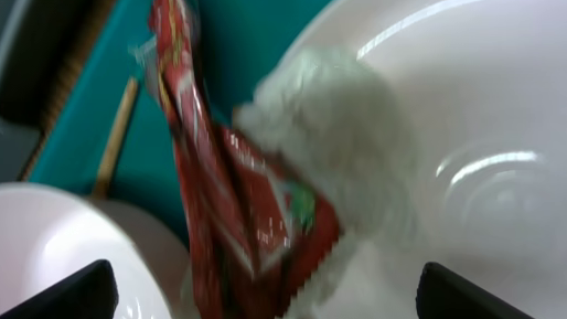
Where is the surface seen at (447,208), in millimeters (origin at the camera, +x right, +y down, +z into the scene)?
(56, 16, 125)

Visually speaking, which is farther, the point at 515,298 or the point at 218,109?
the point at 218,109

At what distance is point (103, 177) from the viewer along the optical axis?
16.8 cm

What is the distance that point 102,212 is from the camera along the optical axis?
0.106 m

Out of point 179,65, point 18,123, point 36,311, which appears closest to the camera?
point 36,311

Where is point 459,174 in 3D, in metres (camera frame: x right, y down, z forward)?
(0.059, 0.005, 0.124)

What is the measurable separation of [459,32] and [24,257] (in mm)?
198

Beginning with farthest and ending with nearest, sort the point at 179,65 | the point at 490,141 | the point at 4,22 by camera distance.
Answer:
the point at 4,22
the point at 490,141
the point at 179,65

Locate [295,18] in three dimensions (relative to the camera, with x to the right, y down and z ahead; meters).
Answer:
(0.005, -0.058, 0.145)

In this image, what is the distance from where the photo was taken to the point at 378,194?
12.6cm

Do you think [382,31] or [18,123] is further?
[18,123]

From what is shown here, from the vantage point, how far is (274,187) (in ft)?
0.322

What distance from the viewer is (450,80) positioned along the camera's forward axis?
0.124 meters

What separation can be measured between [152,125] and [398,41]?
0.361 ft

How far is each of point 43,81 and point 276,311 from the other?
16.1 centimetres

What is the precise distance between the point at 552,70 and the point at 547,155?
2.7 cm

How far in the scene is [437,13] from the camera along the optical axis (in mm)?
121

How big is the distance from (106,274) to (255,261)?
38 mm

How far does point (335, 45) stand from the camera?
125 millimetres

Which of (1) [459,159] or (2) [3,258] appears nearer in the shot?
(1) [459,159]

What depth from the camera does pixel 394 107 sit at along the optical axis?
127 millimetres

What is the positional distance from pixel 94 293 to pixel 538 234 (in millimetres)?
131

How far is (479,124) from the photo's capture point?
0.122 meters
